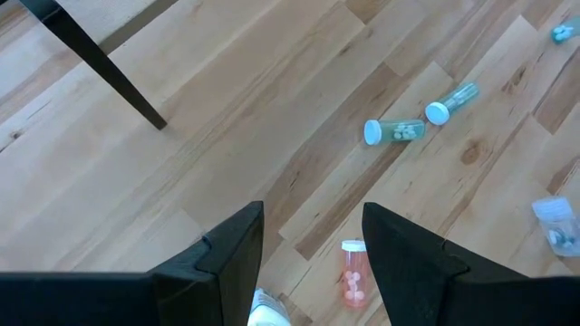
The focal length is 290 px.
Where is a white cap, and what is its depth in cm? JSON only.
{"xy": [436, 110], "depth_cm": 32.9}
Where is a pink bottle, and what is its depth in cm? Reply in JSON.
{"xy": [355, 272], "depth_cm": 30.0}
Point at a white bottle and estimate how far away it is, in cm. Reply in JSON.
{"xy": [266, 309], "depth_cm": 23.5}
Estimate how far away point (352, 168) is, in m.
0.321
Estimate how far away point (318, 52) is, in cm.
33.5
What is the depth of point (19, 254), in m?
0.266
